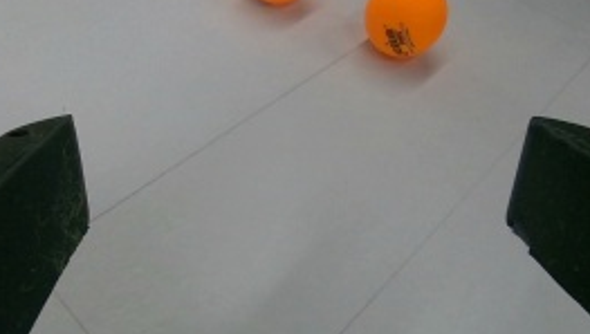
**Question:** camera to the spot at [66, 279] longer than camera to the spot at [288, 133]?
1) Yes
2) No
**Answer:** 2) No

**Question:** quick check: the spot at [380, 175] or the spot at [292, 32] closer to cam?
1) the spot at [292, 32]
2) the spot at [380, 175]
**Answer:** 2) the spot at [380, 175]

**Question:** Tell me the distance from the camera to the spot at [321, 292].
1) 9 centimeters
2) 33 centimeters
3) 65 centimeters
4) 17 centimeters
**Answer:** 4) 17 centimeters

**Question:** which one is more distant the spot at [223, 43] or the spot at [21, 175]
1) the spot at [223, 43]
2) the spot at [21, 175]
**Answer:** 1) the spot at [223, 43]

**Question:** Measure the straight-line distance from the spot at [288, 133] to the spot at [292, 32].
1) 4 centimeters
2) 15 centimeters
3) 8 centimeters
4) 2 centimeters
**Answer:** 3) 8 centimeters

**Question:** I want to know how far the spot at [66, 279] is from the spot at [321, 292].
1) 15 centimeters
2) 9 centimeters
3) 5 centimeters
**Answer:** 2) 9 centimeters

